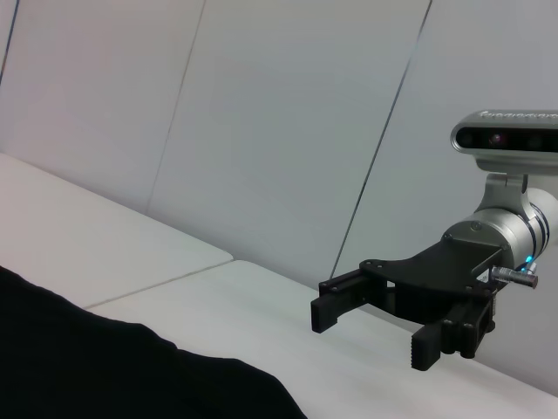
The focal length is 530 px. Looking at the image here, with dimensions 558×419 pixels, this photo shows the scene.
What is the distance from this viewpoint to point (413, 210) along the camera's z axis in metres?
0.848

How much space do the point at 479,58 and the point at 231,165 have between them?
1.433 ft

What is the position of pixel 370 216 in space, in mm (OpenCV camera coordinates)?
(159, 6, 874)

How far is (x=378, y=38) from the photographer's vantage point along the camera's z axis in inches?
33.37

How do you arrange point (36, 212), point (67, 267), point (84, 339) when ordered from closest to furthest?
point (84, 339)
point (67, 267)
point (36, 212)

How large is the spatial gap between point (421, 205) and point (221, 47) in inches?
17.41

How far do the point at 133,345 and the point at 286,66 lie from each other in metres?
0.561

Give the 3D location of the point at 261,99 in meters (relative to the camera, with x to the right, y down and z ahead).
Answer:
(-0.019, -0.196, 0.925)

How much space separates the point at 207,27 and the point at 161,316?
56.1 cm

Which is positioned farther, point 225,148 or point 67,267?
point 225,148

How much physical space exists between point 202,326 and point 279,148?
398 mm

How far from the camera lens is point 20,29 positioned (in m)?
1.082

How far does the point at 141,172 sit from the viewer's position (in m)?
1.020

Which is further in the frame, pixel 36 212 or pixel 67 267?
pixel 36 212

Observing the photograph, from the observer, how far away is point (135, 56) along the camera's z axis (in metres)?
1.003

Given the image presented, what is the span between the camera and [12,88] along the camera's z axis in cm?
109.8

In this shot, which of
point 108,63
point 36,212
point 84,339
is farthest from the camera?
point 108,63

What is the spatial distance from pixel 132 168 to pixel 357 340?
552mm

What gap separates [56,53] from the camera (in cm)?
106.1

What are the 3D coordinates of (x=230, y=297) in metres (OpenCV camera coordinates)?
(-0.059, 0.118, 0.736)

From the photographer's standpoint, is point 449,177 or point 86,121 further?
point 86,121

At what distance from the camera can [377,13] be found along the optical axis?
0.845m

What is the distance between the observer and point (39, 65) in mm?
1076
